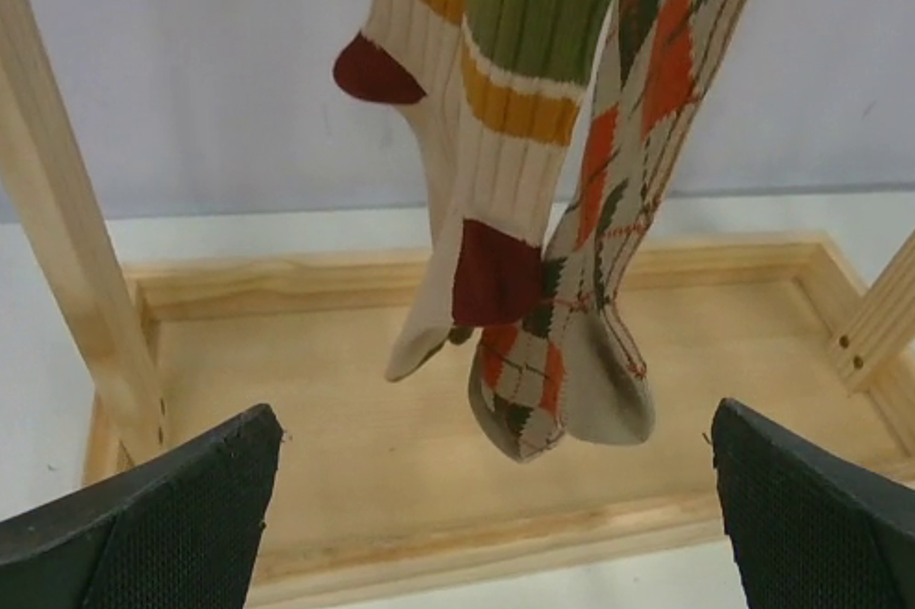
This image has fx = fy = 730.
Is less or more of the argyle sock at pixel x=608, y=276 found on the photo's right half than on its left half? more
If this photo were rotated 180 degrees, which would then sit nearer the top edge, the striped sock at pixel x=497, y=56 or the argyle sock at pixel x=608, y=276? the argyle sock
